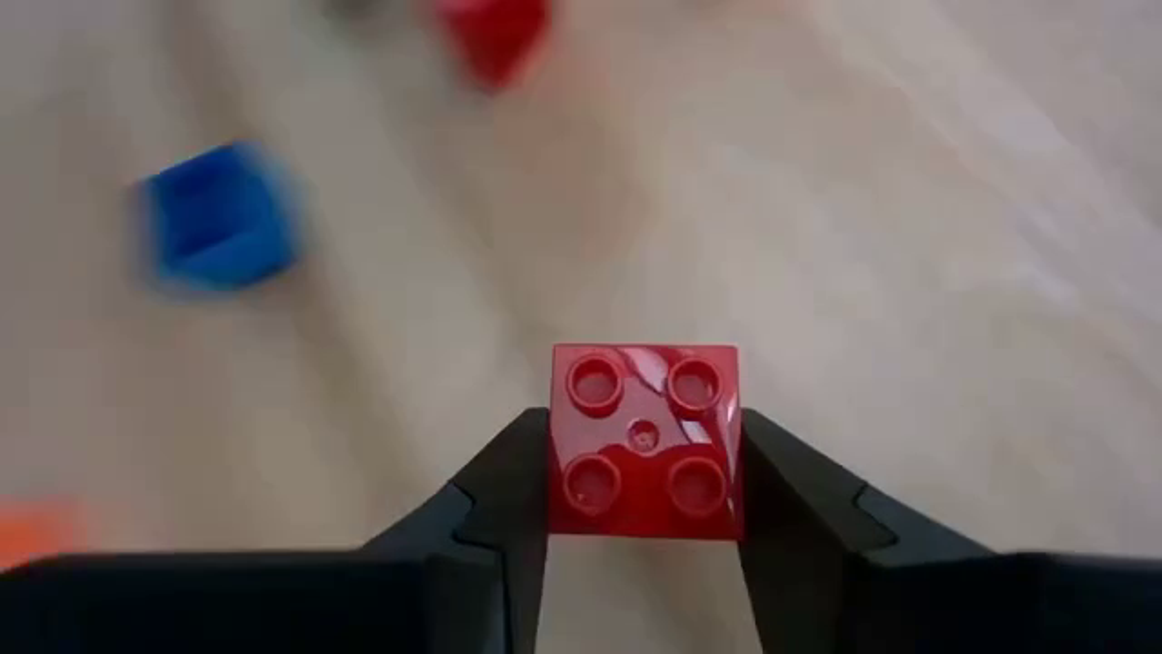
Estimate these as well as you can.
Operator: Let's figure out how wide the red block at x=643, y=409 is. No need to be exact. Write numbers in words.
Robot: Three centimetres
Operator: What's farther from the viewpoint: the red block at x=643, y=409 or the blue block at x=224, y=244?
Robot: The blue block
